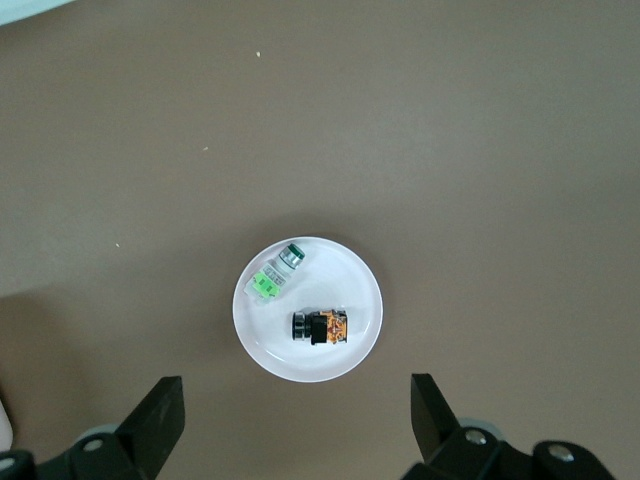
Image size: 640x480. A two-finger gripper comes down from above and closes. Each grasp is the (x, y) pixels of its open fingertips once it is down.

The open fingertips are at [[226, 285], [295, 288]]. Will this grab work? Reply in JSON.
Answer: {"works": true}

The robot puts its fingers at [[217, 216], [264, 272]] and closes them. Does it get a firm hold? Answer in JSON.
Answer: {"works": false, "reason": "finger_hits_object"}

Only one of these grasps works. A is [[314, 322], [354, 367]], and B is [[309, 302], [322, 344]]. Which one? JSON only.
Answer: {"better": "B", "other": "finger_hits_object"}

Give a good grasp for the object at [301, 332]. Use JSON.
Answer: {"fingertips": [[319, 302], [320, 345]]}

